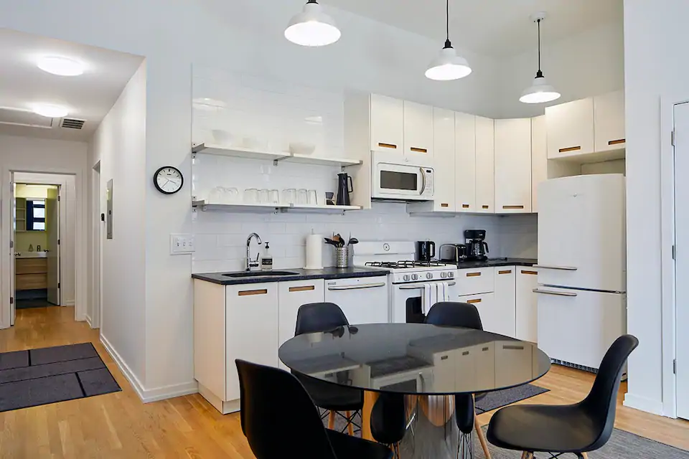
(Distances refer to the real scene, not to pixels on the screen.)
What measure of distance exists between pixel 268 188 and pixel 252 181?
0.14m

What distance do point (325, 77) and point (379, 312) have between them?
2152 mm

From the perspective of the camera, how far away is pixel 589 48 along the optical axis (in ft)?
16.0

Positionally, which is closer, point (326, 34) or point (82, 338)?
point (326, 34)

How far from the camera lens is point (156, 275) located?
3477 millimetres

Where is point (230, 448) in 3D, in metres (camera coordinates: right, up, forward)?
(-0.64, -1.23, 2.67)

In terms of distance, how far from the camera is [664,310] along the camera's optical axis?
3.15 meters

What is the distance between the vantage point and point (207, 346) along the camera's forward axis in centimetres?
337

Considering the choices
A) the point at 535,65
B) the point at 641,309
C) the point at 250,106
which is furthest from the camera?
the point at 535,65

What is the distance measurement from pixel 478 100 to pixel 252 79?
9.29 feet

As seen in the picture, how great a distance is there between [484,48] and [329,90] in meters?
2.17

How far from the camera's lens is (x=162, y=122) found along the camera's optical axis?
3502mm

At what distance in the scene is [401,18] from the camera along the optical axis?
182 inches

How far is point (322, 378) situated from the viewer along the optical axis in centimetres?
159

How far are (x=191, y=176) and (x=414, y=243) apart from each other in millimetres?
2337

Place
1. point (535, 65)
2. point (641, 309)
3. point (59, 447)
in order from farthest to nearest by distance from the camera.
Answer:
1. point (535, 65)
2. point (641, 309)
3. point (59, 447)

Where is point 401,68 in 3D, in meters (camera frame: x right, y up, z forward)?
(0.58, 1.65, 4.87)

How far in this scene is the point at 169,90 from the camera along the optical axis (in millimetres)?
3535

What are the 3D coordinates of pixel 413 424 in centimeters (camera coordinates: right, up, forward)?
(28, -80, 195)

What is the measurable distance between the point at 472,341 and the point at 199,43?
299 cm

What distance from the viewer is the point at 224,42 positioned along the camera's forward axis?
3.78m

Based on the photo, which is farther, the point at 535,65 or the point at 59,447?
the point at 535,65

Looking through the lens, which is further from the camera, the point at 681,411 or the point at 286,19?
the point at 286,19
